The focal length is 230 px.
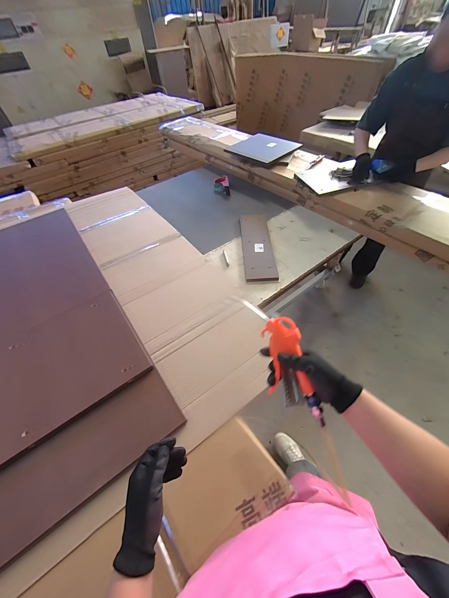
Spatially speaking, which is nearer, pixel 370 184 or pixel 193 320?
pixel 193 320

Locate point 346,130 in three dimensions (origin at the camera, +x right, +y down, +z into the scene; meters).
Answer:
(1.161, -1.613, 2.161)

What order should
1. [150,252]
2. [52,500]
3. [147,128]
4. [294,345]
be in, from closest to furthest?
[294,345] < [52,500] < [150,252] < [147,128]

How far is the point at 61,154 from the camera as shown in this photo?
189.1 centimetres

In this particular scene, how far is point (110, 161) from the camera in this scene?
83.61 inches

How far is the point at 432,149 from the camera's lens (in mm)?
974

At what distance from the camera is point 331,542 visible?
212 mm

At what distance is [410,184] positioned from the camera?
3.620 ft

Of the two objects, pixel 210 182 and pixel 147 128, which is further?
pixel 147 128

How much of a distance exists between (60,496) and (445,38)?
174.5 cm

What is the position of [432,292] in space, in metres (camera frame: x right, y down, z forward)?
(1.426, -0.046, 1.549)

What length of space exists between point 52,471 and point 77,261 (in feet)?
2.091

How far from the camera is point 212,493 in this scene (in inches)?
18.31

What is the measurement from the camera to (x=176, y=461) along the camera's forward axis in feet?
1.333

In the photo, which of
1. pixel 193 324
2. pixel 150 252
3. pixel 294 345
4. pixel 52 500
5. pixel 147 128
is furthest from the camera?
pixel 147 128

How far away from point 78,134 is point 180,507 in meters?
2.589

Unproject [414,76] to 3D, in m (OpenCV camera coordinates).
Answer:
(0.795, -0.930, 0.944)

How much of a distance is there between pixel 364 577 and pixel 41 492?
603 millimetres

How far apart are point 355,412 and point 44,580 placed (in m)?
0.608

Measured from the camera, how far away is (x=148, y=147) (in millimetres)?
2269

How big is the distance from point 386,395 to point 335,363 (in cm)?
29.4

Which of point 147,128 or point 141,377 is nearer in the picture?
point 141,377

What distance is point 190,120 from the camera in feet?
6.179
